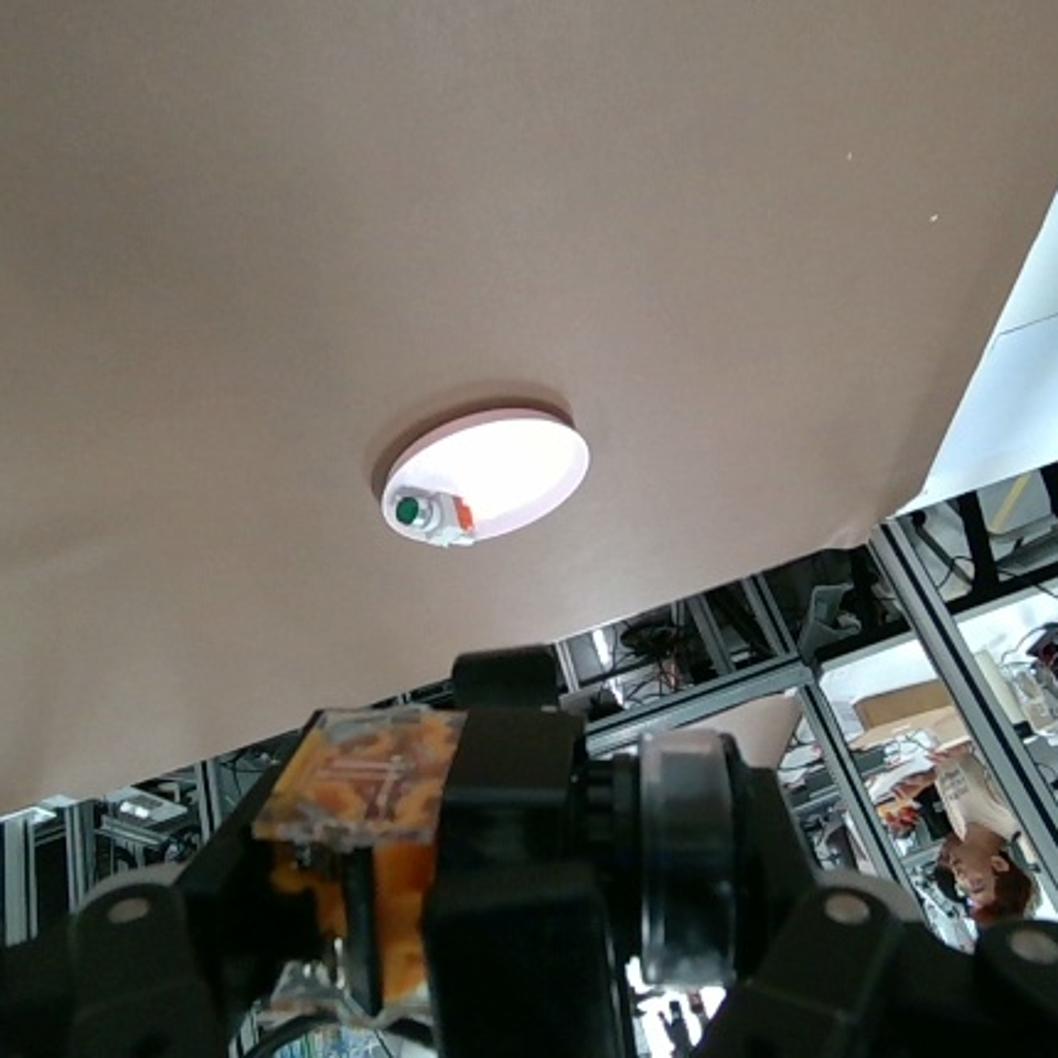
the stubby black cylinder, width
Answer:
Roughly 1.2 cm.
How long is the stubby black cylinder, measured along its longest visible side?
Answer:
close to 3.3 cm
The stubby black cylinder is how far from the camera?
Answer:
About 12.1 cm from the camera.
If I drew a straight line from the orange switch located at [372, 820] to the stubby black cylinder located at [685, 857], how long would it be?
Answer:
I'd say 4.0 cm.
